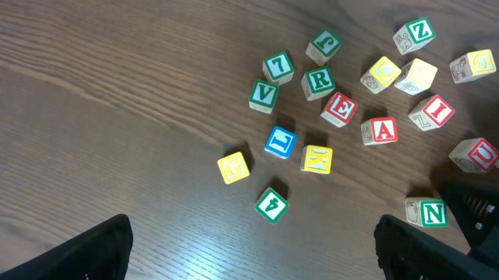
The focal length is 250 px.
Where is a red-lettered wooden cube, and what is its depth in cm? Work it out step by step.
Location: (340, 108)
Opposite edges: (331, 123), (347, 97)
Span in the image = sqrt((347 - 331)^2 + (123 - 97)^2) = 31 px
True span ≈ 3.6 cm
Distance from the camera = focal length * true span / span in the image = 250 * 3.6 / 31 = 29.0 cm
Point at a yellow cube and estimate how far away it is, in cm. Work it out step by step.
Location: (232, 166)
Opposite edges: (228, 155), (238, 180)
Span in the image = sqrt((238 - 228)^2 + (180 - 155)^2) = 27 px
True span ≈ 3.1 cm
Distance from the camera = focal length * true span / span in the image = 250 * 3.1 / 27 = 28.7 cm
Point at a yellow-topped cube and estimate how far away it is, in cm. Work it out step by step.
Location: (378, 78)
Opposite edges: (371, 66), (389, 84)
Span in the image = sqrt((389 - 371)^2 + (84 - 66)^2) = 25 px
True span ≈ 3.0 cm
Distance from the camera = focal length * true span / span in the image = 250 * 3.0 / 25 = 30.0 cm
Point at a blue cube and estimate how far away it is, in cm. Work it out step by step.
Location: (281, 142)
Opposite edges: (276, 154), (286, 130)
Span in the image = sqrt((286 - 276)^2 + (154 - 130)^2) = 26 px
True span ≈ 3.1 cm
Distance from the camera = focal length * true span / span in the image = 250 * 3.1 / 26 = 29.8 cm
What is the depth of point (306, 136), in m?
0.33
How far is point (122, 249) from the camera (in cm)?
8.9
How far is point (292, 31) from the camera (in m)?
0.35
